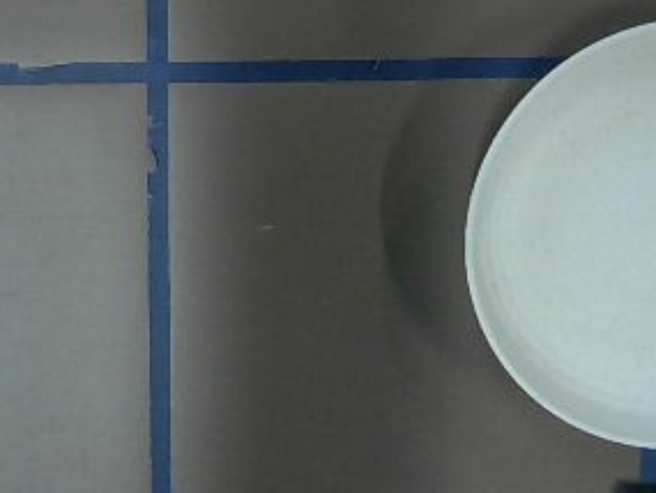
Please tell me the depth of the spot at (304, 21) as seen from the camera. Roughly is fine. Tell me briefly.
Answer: Roughly 49 centimeters from the viewpoint.
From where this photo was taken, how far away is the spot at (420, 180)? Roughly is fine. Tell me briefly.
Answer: Close to 52 centimeters.
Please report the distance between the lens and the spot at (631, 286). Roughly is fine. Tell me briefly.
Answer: 54 centimeters, roughly.
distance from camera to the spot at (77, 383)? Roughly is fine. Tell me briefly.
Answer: It's 52 centimeters away.
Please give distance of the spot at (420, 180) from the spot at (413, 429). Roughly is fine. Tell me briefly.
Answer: roughly 12 centimeters
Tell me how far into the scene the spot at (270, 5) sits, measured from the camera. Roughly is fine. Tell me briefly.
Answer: Maybe 49 centimeters.
